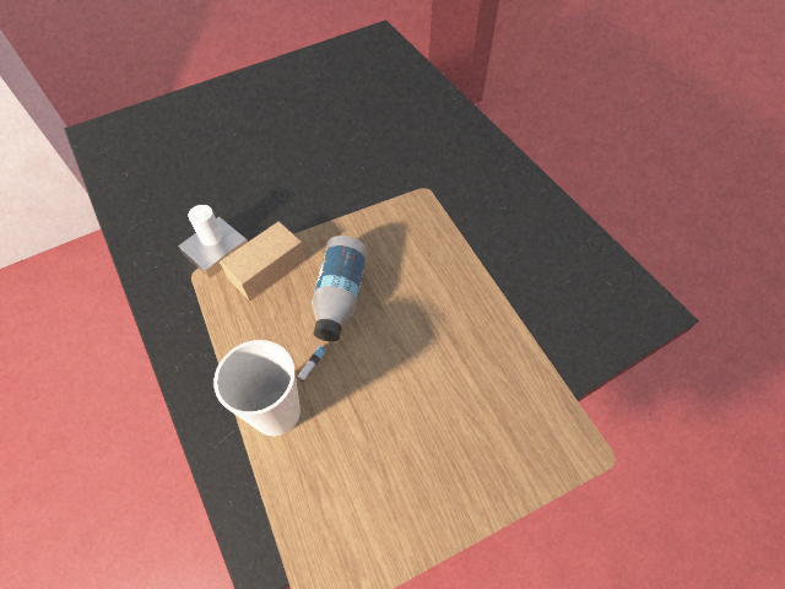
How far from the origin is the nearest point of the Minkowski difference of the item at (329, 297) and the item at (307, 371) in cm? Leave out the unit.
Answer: 0.6
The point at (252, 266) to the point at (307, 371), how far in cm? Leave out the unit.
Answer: 14.3
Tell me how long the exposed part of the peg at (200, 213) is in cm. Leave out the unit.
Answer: 4.5
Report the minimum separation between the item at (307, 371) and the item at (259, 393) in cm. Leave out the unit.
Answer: 1.5
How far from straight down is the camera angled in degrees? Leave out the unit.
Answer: 32
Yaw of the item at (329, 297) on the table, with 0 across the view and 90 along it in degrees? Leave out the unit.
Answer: 82
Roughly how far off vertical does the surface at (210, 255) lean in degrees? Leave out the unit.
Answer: 89
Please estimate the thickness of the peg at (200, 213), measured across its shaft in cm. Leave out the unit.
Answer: 2.9
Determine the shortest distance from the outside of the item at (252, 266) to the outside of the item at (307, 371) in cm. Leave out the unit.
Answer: 10.8
